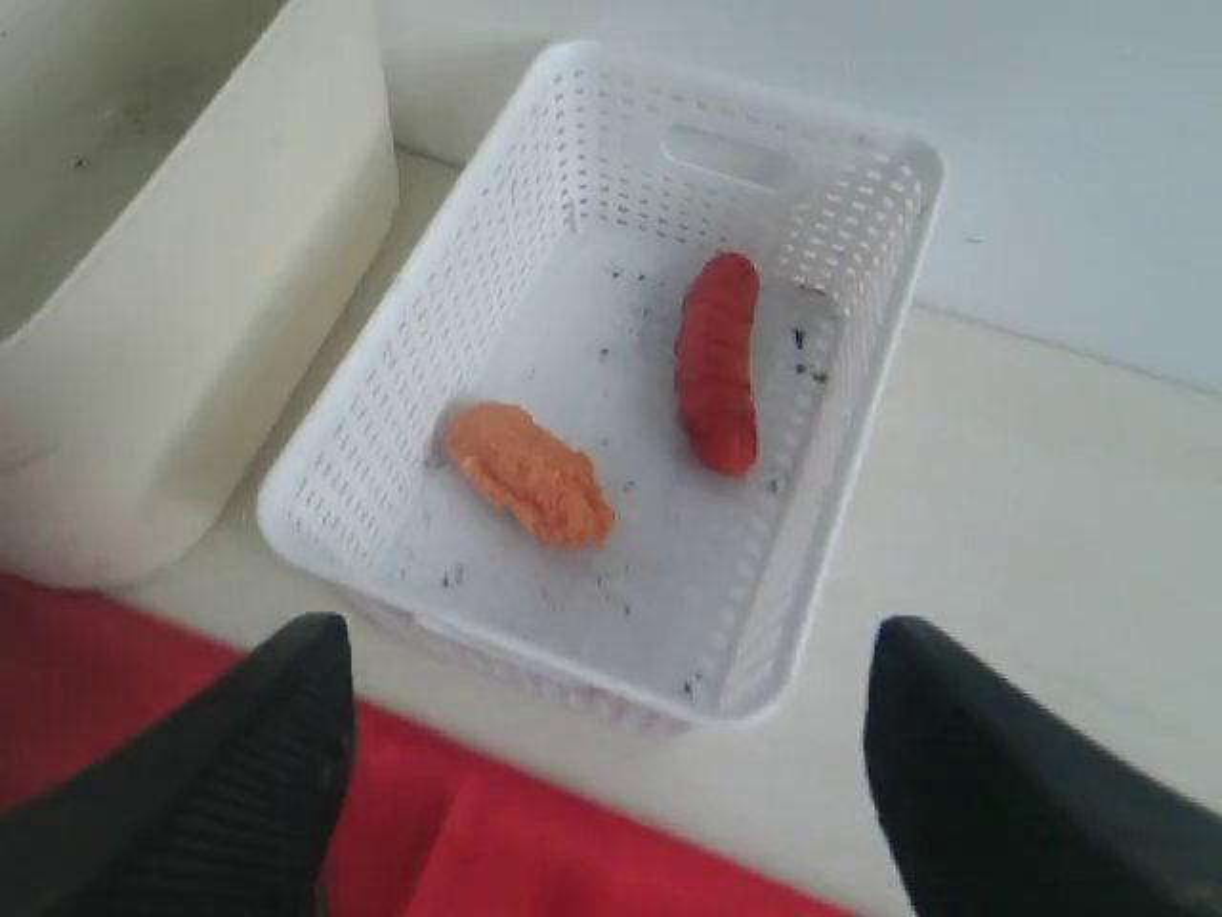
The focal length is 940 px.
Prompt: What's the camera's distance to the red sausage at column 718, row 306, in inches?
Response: That's 14 in.

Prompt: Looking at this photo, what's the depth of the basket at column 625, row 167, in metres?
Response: The depth is 0.37 m.

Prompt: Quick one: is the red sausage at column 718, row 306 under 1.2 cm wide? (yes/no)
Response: no

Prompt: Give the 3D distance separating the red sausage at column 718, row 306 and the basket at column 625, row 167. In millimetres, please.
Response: Approximately 68 mm.

